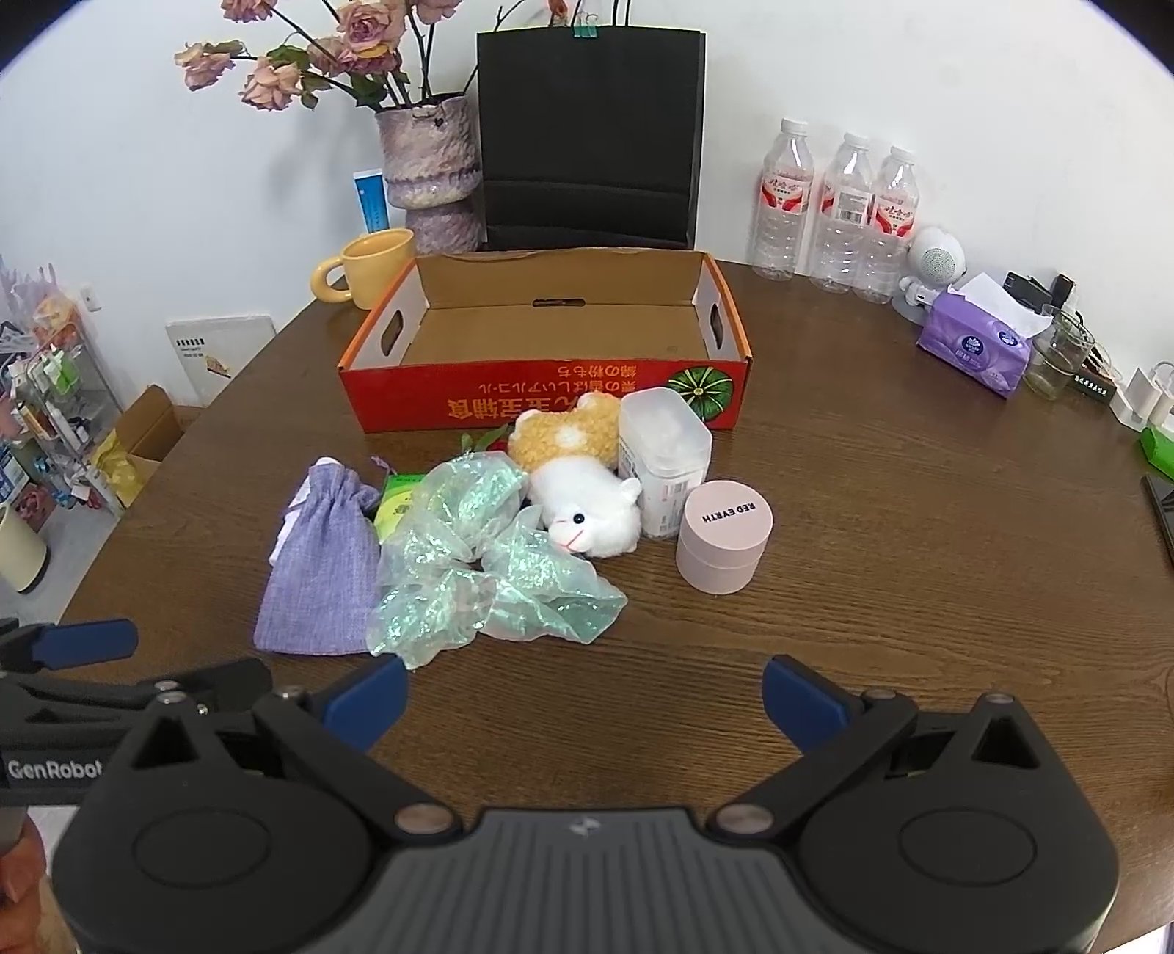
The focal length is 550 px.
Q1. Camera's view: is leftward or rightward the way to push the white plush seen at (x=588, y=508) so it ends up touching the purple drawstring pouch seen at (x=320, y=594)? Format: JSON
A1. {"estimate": "leftward"}

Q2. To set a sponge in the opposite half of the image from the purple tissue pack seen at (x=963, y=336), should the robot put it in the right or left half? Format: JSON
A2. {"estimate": "left"}

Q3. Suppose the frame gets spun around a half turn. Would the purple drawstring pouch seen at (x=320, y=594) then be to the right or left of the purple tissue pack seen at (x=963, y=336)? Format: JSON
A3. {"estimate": "right"}

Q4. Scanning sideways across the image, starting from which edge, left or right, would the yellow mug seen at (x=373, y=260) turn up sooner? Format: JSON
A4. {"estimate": "left"}

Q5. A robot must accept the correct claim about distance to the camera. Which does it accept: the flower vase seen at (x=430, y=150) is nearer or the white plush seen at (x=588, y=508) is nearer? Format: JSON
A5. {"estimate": "the white plush is nearer"}

